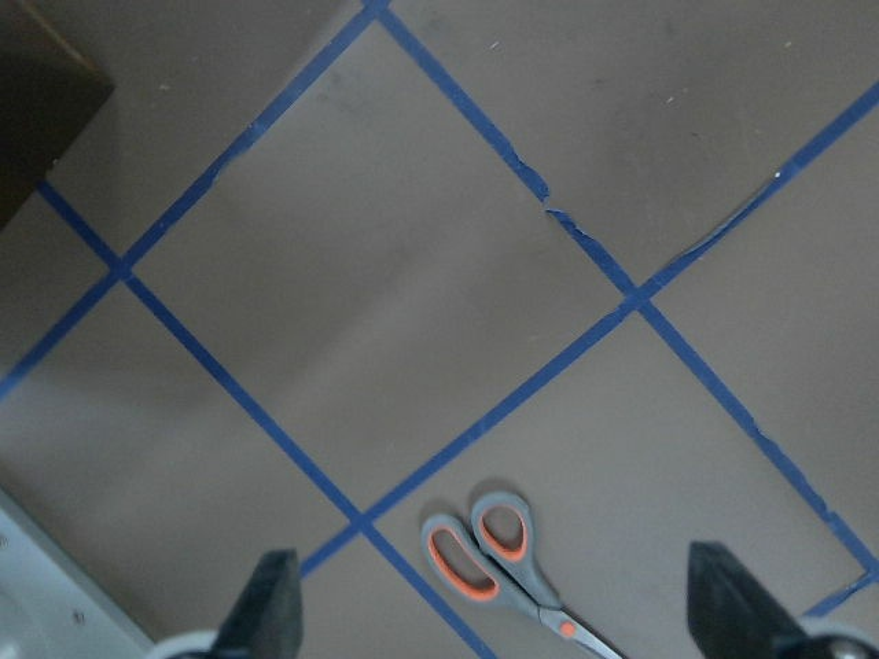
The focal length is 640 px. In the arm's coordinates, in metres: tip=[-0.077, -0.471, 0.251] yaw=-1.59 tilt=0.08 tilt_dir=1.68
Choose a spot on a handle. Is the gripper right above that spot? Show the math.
Handle: at (514, 556)
Where the gripper would land: (495, 375)
Offset right in the picture ≈ 0.010 m
Offset up in the picture ≈ -0.122 m
Picture right, in the arm's axes = (cos(yaw), sin(yaw)) = (cos(-1.59), sin(-1.59)) = (-0.019, -1.000)
Picture up, in the arm's axes = (-sin(yaw), cos(yaw)) = (1.000, -0.019)
Move = offset right × picture right + offset up × picture up = 0.010 × (-0.019, -1.000) + (-0.122) × (1.000, -0.019) = (-0.122, -0.008) m
Goal = tip + move = (-0.077, -0.471) + (-0.122, -0.008) = (-0.199, -0.479) m
Length of the move = √((-0.122)² + (-0.008)²) = 0.122 m
Lined up (within 0.02 m)? 0.122 ≥ 0.02, so no
